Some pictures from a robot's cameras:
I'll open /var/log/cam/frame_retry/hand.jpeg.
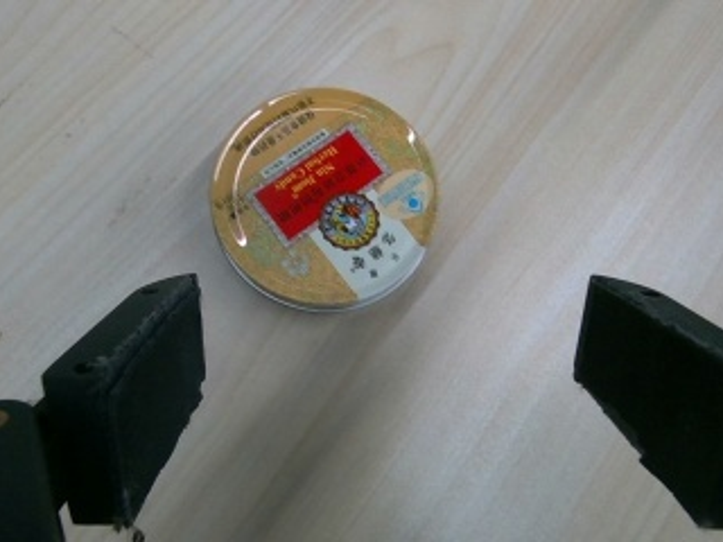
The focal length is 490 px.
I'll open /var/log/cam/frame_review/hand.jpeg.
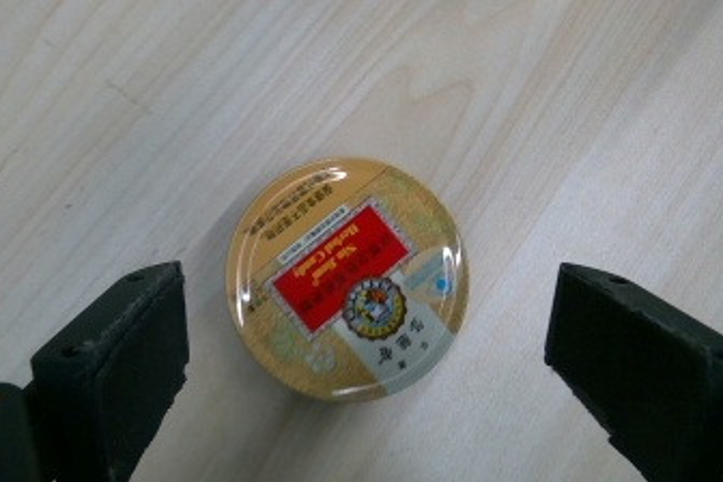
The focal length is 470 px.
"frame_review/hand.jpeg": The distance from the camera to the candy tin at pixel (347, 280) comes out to 13 cm.
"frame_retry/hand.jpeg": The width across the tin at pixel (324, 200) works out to 7 cm.
